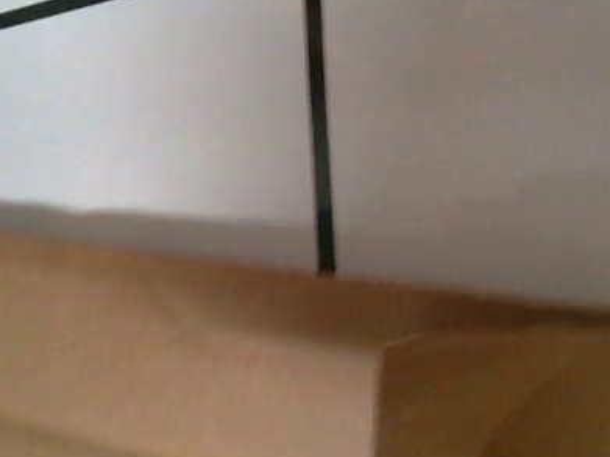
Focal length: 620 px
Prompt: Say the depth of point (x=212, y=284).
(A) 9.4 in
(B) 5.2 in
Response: (B) 5.2 in

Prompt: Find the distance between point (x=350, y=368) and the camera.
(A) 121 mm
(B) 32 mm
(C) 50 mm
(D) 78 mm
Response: (A) 121 mm

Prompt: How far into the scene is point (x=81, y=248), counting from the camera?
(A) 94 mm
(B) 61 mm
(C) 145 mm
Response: (C) 145 mm

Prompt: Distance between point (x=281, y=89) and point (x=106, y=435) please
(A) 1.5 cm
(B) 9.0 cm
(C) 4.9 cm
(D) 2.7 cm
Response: (B) 9.0 cm

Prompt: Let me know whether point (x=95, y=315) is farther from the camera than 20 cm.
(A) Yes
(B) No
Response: (B) No

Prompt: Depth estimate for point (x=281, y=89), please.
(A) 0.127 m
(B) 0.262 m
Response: (A) 0.127 m

